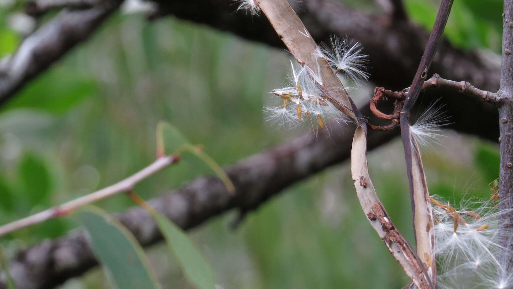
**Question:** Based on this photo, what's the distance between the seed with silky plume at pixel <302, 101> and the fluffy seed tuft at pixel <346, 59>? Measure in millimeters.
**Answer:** 35 millimeters

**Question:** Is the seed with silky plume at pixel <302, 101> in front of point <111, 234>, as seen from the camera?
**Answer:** yes

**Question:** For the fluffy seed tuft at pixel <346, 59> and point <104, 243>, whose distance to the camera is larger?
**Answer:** point <104, 243>

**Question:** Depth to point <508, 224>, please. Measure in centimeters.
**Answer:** 23.1 centimeters

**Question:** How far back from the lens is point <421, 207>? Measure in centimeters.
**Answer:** 21.7 centimeters

